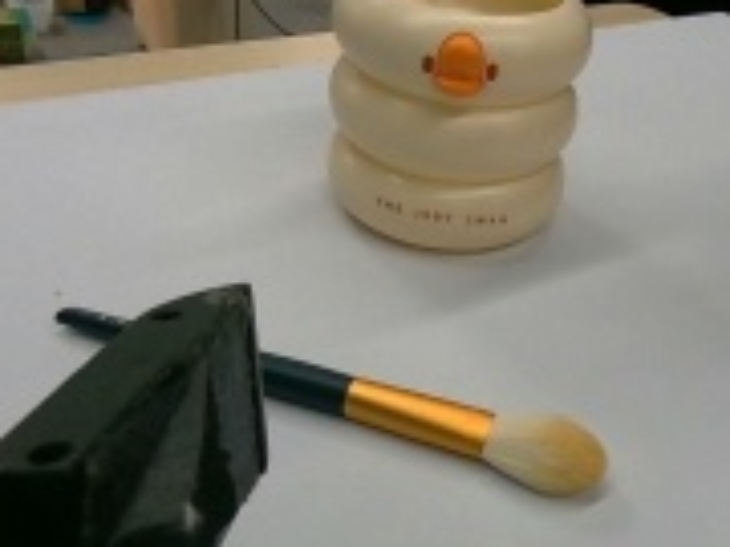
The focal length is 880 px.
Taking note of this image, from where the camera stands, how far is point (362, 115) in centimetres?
34.4

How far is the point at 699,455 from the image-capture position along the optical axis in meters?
0.275

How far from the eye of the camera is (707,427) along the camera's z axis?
285 millimetres

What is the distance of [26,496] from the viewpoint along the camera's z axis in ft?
0.224

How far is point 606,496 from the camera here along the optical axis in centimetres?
26.0

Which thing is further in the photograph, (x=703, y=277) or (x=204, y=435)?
(x=703, y=277)

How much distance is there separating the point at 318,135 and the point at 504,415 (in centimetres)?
22.3

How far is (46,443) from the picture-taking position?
71 millimetres

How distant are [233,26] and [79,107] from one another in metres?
1.421

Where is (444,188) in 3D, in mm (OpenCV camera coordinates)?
(32, -33, 345)

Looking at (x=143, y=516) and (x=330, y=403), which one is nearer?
(x=143, y=516)

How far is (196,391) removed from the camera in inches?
3.30

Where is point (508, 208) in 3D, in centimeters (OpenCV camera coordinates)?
(5.9, -2.6, 35.0)

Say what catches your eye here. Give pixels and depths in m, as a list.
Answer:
- cream ringed cup (464,95): 0.312 m

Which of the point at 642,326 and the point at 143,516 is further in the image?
the point at 642,326

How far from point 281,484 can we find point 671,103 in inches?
14.87

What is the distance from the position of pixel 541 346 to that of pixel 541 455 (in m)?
0.070

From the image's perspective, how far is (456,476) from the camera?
0.265 meters
